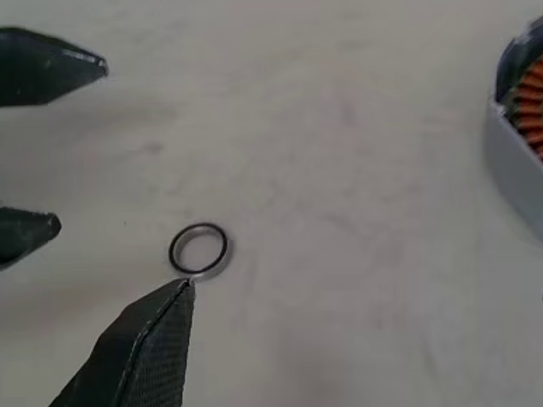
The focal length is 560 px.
<question>Between the point at column 466, row 393 and the point at column 164, row 96, how much farther out is the latter? Measure in centimeters.</question>
<answer>9.5 centimeters</answer>
<question>Between the point at column 103, row 372 and the point at column 480, row 215, how much farther out is the latter? Measure in centimeters.</question>
<answer>8.5 centimeters</answer>
<question>Between the point at column 417, row 352 and the point at column 122, row 226, how much farther out is the latter? Measure in centimeters.</question>
<answer>4.7 centimeters</answer>
<question>Let me check the distance from the point at column 317, row 156 to the point at column 417, row 352. Measure in centimeters.</question>
<answer>7.7 centimeters</answer>
